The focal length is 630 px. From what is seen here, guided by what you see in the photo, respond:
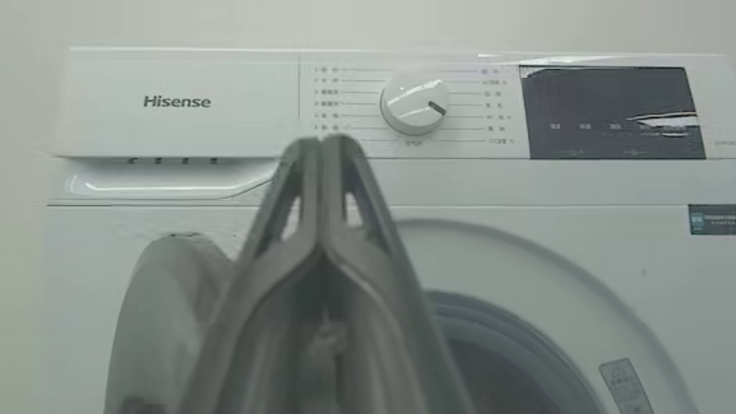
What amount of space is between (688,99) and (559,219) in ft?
0.562

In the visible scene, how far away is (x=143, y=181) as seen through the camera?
1.638 feet

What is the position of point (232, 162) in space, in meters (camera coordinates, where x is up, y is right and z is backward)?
(0.037, -0.112, -0.510)

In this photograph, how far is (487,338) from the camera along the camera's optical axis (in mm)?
540

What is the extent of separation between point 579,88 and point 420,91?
0.493 ft

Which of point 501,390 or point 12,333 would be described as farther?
point 12,333

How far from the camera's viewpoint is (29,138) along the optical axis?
105.4 centimetres

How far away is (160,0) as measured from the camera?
1.074m

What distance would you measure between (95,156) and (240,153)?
0.115m

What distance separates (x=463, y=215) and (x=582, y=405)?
187 mm

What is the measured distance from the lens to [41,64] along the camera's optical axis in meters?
1.051

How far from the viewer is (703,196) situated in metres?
0.541

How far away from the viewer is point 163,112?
506 millimetres

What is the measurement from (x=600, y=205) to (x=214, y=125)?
32.9cm

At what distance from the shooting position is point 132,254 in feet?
1.629

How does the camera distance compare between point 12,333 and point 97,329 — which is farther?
point 12,333

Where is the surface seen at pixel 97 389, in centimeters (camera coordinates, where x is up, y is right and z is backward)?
(-13.8, -20.7, -49.3)

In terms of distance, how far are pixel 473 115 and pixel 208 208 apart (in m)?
0.236

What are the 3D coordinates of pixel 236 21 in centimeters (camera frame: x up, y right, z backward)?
(33.9, -24.1, -109.3)

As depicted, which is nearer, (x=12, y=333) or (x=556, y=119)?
(x=556, y=119)

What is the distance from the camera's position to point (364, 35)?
1.121 metres
